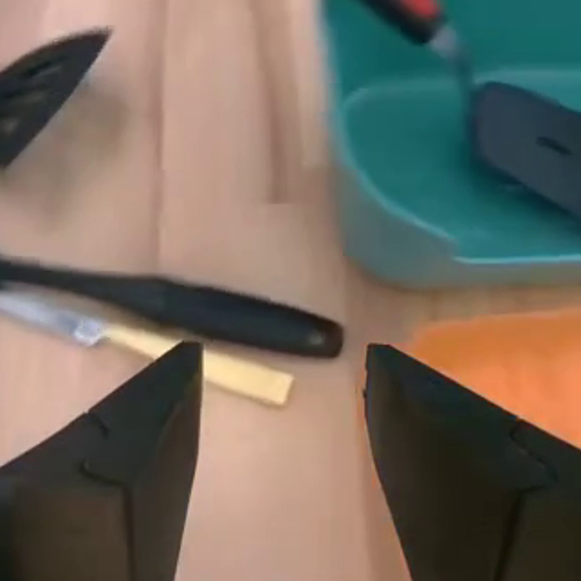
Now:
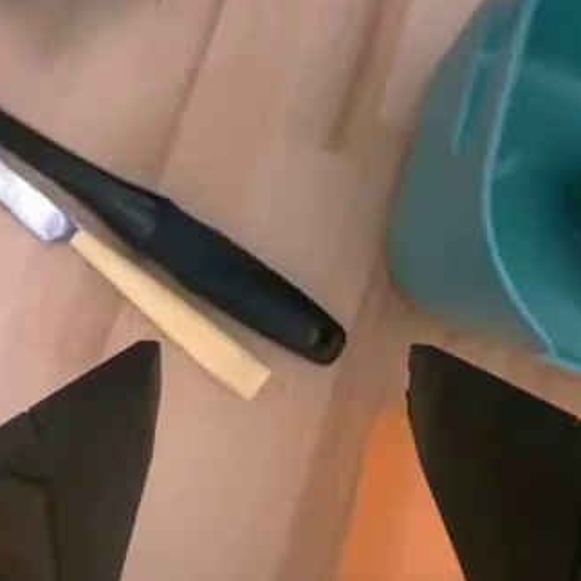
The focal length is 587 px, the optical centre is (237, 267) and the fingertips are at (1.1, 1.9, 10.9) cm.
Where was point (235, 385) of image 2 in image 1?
[268, 396]
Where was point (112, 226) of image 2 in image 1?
[133, 310]
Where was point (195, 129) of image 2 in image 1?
[172, 225]
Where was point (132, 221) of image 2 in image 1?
[149, 303]
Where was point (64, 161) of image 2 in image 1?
[88, 281]
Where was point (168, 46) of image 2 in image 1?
[133, 182]
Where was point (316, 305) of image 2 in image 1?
[310, 314]
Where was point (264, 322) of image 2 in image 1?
[273, 340]
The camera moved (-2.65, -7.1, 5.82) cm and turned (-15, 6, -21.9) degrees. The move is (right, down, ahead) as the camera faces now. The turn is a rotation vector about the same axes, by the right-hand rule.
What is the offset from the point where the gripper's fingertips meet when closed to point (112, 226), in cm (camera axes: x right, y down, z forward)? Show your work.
In image 1: (133, 310)
Lens distortion: small
Without the rotation = (133, 310) rotated by (15, -6, 21.9) degrees = (87, 101)
Disparity in y = 101 - 226 = -125 px
Pixels from centre = 101 - 267 = -166 px
Depth = (focal length * move down - pixels from centre * move ahead) / disparity = (587 * (-7.1) - (-166) * 5.82) / (-125) = (-4167.7 - (-966.12)) / (-125) = -3201.58 / (-125) = 25.6 cm
Right of the camera = (x - centre x) * depth / focal length = (112 - 237) * 25.6 / 587 = -5.5 cm
Down from the camera = (y - centre y) * depth / focal length = (226 - 267) * 25.6 / 587 = -1.8 cm
Offset = (right, down, depth) - fingertips = (-5.5, -1.8, 25.6) - (1.1, 1.9, 10.9) = (-6.6, -3.7, 14.7) cm
Is that point where the fingertips would close? no
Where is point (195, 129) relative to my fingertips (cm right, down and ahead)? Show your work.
In image 1: (172, 225)
Lens distortion: small
Without the rotation = (172, 225) rotated by (15, -6, 21.9) degrees = (157, 30)
Disparity in y = 30 - 129 = -99 px
Pixels from centre = 30 - 267 = -237 px
Depth = (focal length * move down - pixels from centre * move ahead) / disparity = (587 * (-7.1) - (-237) * 5.82) / (-99) = (-4167.7 - (-1379.34)) / (-99) = -2788.36 / (-99) = 28.2 cm
Right of the camera = (x - centre x) * depth / focal length = (195 - 237) * 28.2 / 587 = -2.0 cm
Down from the camera = (y - centre y) * depth / focal length = (129 - 267) * 28.2 / 587 = -6.6 cm
Offset = (right, down, depth) - fingertips = (-2.0, -6.6, 28.2) - (1.1, 1.9, 10.9) = (-3.1, -8.5, 17.3) cm
Is that point where the fingertips would close? no
